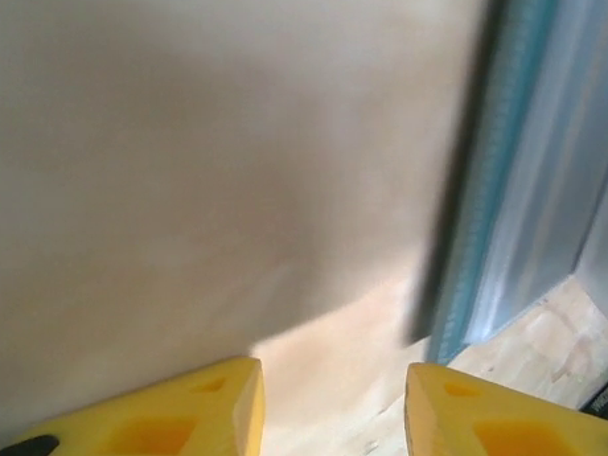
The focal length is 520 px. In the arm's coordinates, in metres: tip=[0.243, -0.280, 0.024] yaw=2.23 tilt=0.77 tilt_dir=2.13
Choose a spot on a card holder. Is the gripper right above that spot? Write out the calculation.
Card holder: pixel (538, 139)
Going straight down, the gripper lands at: (293, 350)
Error right in the image ≈ 0.059 m
Error up in the image ≈ 0.032 m
Image right, in the arm's axes = (cos(yaw), sin(yaw)) = (cos(2.23), sin(2.23)) = (-0.612, 0.790)
Image up, in the arm's axes = (-sin(yaw), cos(yaw)) = (-0.790, -0.612)
Move = error right × image right + error up × image up = 0.059 × (-0.612, 0.790) + 0.032 × (-0.790, -0.612) = (-0.061, 0.027) m
Target = tip + move = (0.243, -0.280) + (-0.061, 0.027) = (0.182, -0.253) m
Length of the move = √((-0.061)² + 0.027²) = 0.067 m
Lined up (within 0.02 m)? 0.067 ≥ 0.02, so no
